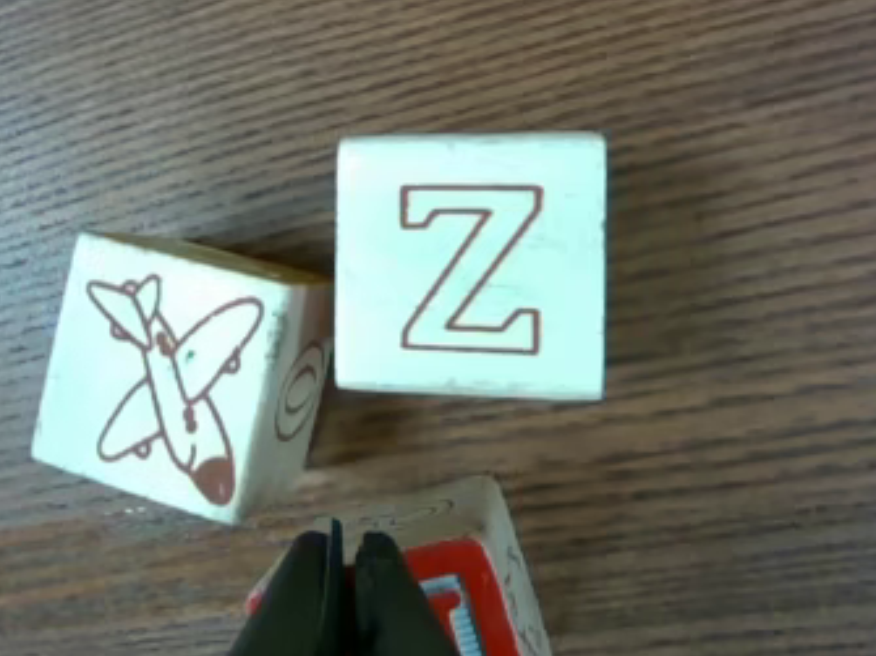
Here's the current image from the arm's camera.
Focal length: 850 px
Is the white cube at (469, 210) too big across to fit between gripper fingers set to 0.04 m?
no

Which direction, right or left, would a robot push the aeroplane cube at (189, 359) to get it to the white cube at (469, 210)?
right

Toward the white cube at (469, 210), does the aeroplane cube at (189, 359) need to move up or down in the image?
up

